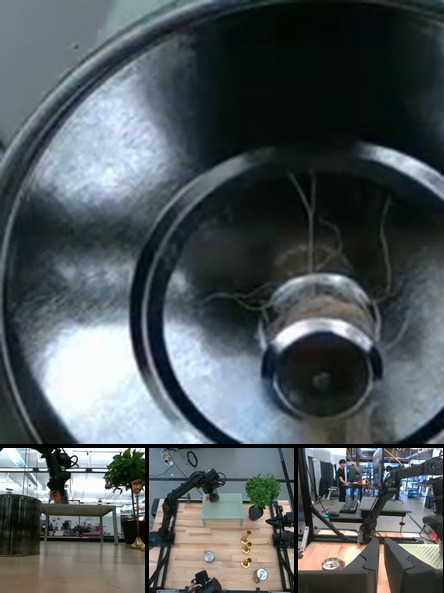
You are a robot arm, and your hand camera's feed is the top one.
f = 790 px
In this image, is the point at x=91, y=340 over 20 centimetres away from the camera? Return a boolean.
False
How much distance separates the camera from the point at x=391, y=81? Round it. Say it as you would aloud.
Nine centimetres
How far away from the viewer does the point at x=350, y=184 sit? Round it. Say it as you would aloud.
Nine centimetres
